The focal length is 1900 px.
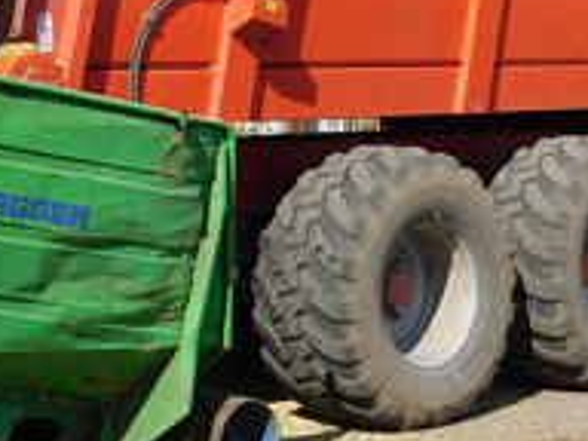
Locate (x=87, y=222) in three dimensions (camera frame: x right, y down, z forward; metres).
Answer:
(-0.63, 0.00, 5.79)

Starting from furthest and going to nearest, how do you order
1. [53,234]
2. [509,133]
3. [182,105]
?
[509,133], [182,105], [53,234]

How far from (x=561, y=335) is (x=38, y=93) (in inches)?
123

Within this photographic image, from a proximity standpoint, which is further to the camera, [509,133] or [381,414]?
[509,133]

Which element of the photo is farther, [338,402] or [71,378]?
[338,402]

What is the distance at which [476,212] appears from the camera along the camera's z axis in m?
7.47

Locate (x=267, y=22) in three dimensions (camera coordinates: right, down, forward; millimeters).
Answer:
(-95, -718, 6881)

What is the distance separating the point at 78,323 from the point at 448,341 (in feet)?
7.05

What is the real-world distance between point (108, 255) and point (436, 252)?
1989mm

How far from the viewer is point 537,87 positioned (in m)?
8.26

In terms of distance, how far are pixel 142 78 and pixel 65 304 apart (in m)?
1.22

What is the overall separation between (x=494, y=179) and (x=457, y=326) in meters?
0.82

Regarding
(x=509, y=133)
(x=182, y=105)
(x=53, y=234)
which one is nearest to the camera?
(x=53, y=234)

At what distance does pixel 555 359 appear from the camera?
8051 millimetres

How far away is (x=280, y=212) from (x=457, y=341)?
102 cm

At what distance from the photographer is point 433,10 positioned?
25.2 ft

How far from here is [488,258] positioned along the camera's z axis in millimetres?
7552

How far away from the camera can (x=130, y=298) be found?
5.99 m

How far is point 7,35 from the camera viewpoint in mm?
6327

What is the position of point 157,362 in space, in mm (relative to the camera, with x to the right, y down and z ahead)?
(-446, 465, 6188)

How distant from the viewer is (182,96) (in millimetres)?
6812

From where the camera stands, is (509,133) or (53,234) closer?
(53,234)

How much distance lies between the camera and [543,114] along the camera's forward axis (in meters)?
8.60
